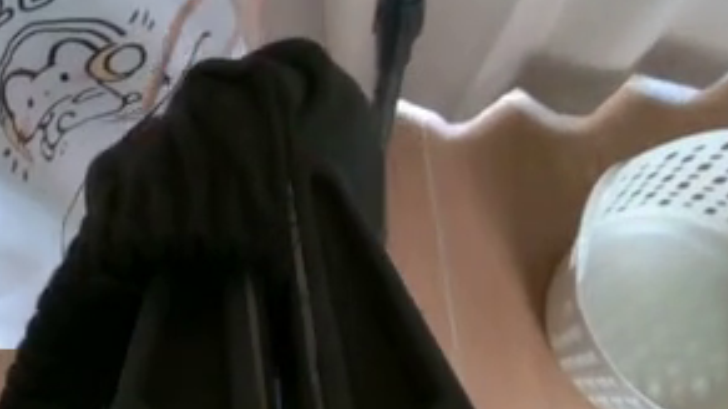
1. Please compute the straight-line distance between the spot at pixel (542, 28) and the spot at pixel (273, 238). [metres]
Approximately 1.125 metres.
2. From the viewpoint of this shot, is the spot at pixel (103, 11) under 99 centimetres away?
yes
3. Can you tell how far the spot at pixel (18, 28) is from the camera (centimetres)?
Around 53.6 centimetres.
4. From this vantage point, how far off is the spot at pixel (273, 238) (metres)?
Roughly 0.098 metres from the viewpoint.
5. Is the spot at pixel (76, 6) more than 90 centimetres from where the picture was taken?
no
